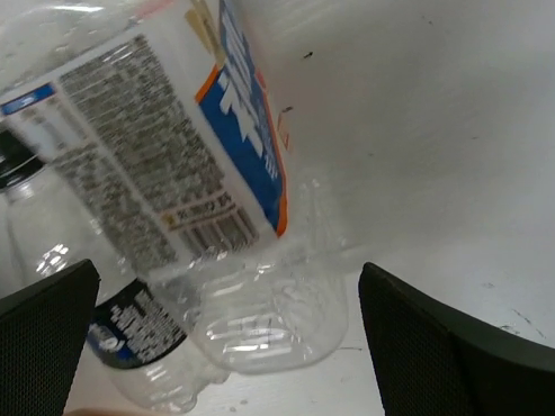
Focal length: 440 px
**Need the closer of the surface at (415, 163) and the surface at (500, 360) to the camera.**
surface at (500, 360)

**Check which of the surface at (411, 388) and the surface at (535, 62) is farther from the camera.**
surface at (535, 62)

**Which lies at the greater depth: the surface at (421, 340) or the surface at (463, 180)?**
surface at (463, 180)

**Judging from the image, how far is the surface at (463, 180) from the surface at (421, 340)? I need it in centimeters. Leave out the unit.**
11.3

